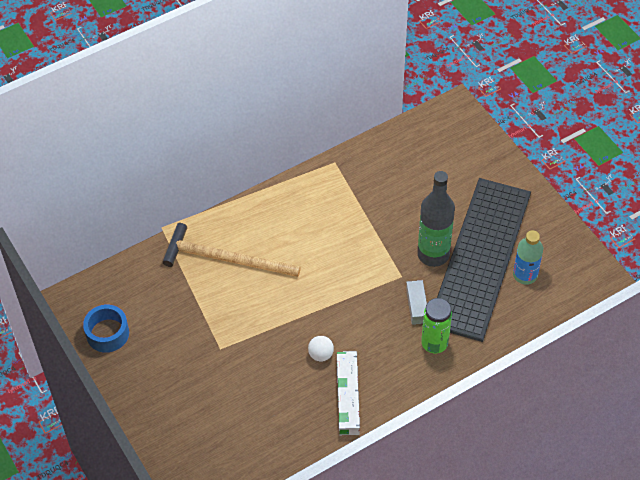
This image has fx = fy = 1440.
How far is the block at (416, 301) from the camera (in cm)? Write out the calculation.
True span ≈ 9.9 cm
Opposite edges: (413, 281), (420, 323)
Apparent span = √((420 - 413)² + (323 - 281)²) = 43 px
Depth = focal length × true span / apparent span = 1440 × 9.9 / 43 = 331.5 cm
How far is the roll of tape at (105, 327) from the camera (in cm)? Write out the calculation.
True span ≈ 10.8 cm
Opposite edges: (100, 305), (111, 351)
Apparent span = √((111 - 100)² + (351 - 305)²) = 47 px
Depth = focal length × true span / apparent span = 1440 × 10.8 / 47 = 330.9 cm
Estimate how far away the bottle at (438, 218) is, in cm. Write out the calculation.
True span ≈ 7.4 cm
Opposite edges: (420, 217), (453, 220)
Apparent span = √((453 - 420)² + (220 - 217)²) = 33 px
Depth = focal length × true span / apparent span = 1440 × 7.4 / 33 = 322.9 cm
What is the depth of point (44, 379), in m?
4.083
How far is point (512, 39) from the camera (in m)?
4.785
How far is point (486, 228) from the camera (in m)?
3.382
